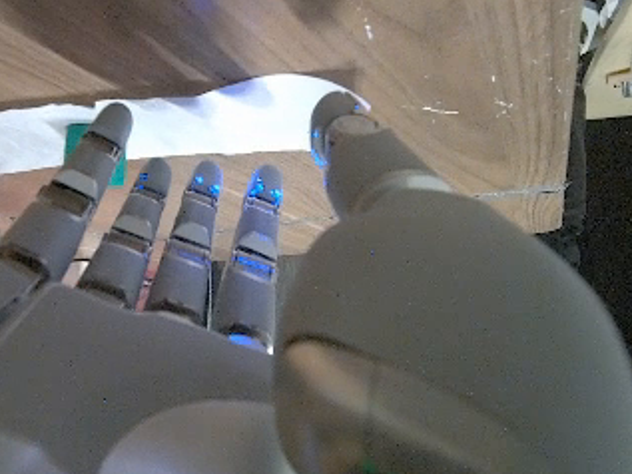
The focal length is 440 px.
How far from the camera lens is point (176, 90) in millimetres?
190

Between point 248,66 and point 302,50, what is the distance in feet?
0.075

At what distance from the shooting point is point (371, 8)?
154 millimetres

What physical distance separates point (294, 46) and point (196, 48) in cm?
3.8

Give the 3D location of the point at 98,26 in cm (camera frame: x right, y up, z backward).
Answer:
(-7.6, 6.9, -14.0)

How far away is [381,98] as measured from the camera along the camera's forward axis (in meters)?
0.221

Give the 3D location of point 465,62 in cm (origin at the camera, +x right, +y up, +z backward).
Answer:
(5.9, 6.7, -19.9)

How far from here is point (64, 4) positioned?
127mm

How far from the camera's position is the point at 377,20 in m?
0.161

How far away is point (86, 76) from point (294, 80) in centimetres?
9.0

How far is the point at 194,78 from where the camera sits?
0.182 meters

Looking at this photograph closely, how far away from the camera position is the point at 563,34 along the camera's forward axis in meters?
0.187

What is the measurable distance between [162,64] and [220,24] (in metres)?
0.034

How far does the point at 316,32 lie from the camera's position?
163mm

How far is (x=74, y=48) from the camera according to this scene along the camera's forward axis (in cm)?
14.9

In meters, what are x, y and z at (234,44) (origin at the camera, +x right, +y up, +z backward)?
(-0.031, 0.068, -0.162)

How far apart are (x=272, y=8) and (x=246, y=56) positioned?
2.9 centimetres
